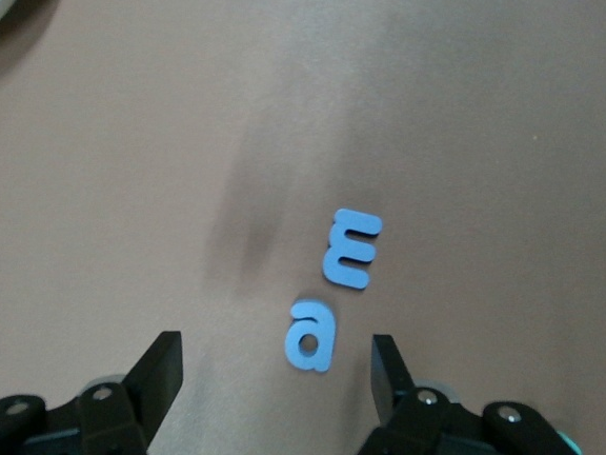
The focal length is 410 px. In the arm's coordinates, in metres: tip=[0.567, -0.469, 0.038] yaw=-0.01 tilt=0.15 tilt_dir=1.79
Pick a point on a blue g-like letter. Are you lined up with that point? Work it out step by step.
Blue g-like letter: pixel (314, 317)
Going straight down, the gripper lands at: (284, 337)
Gap right in the image ≈ 0.015 m
Gap up in the image ≈ 0.009 m
Image right, in the arm's axes = (cos(yaw), sin(yaw)) = (cos(-0.01), sin(-0.01)) = (1.000, -0.010)
Image up, in the arm's axes = (-sin(yaw), cos(yaw)) = (0.010, 1.000)
Move = gap right × image right + gap up × image up = 0.015 × (1.000, -0.010) + 0.009 × (0.010, 1.000) = (0.015, 0.009) m
Target = tip + move = (0.567, -0.469) + (0.015, 0.009) = (0.582, -0.460) m
Distance to move = √(0.015² + 0.009²) = 0.017 m
Lined up (within 0.02 m)? 0.017 < 0.02, so yes
